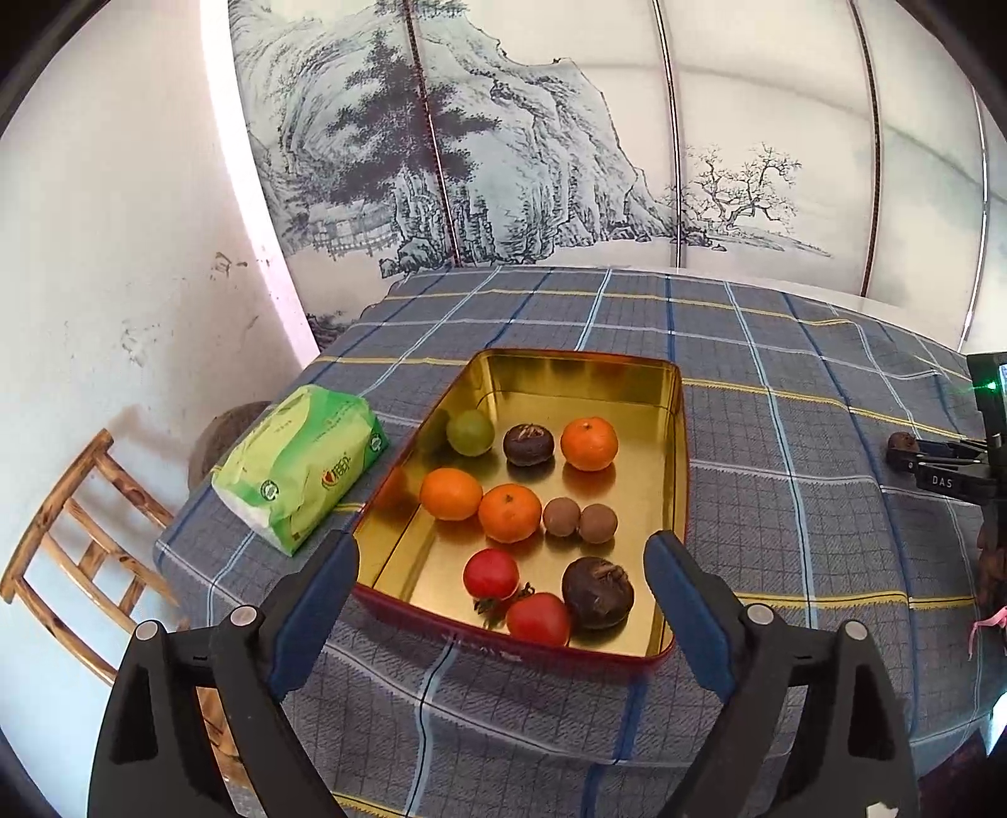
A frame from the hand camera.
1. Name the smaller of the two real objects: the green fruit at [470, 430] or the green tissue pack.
The green fruit.
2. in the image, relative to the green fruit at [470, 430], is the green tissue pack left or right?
Left.
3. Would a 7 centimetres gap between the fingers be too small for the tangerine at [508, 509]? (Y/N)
N.
